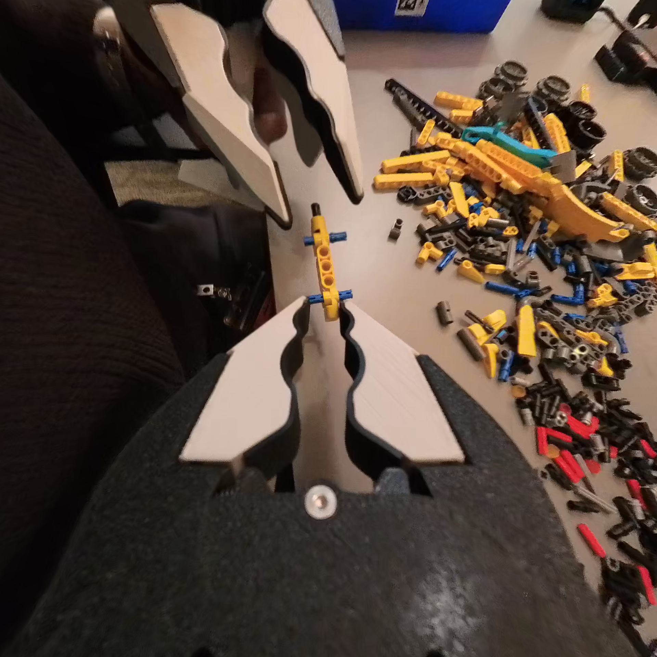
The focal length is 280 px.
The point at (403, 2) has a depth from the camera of 32cm.
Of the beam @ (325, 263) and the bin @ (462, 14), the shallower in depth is the beam.
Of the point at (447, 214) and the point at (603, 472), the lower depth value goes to the point at (603, 472).
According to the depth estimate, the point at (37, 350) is 11cm from the camera.
